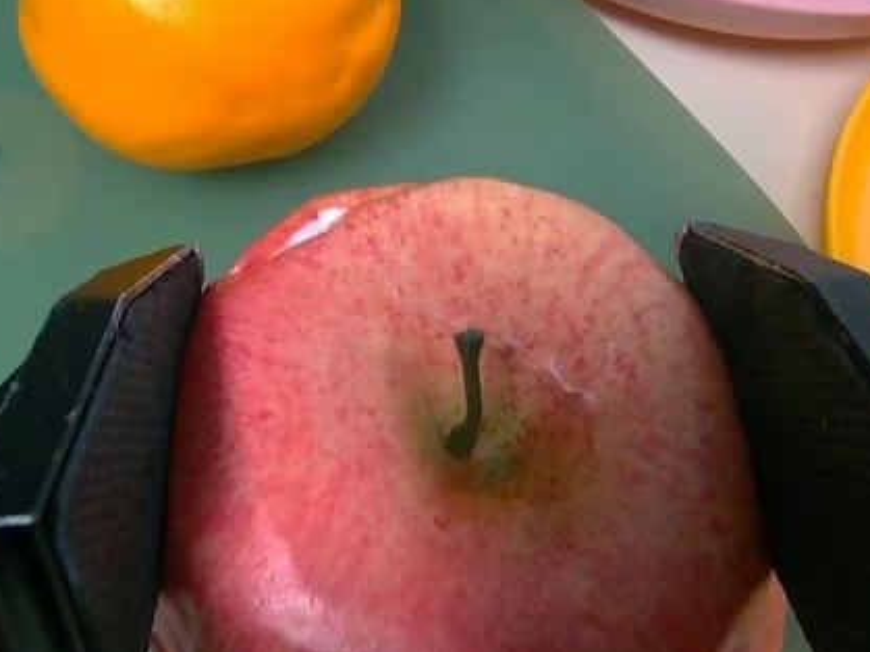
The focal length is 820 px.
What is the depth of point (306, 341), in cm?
8.4
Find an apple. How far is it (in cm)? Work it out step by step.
Position in the image: (461, 486)
Endpoints: (175, 446), (744, 446)
Span in pixels = 744 − 175 = 569 px
True span ≈ 5.6 cm
Depth = focal length × true span ÷ span in pixels = 820 × 5.6 ÷ 569 = 8.1 cm
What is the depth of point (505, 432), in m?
0.080
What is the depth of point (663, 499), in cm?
7.6
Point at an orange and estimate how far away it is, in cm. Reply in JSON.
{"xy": [208, 3], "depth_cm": 14.4}
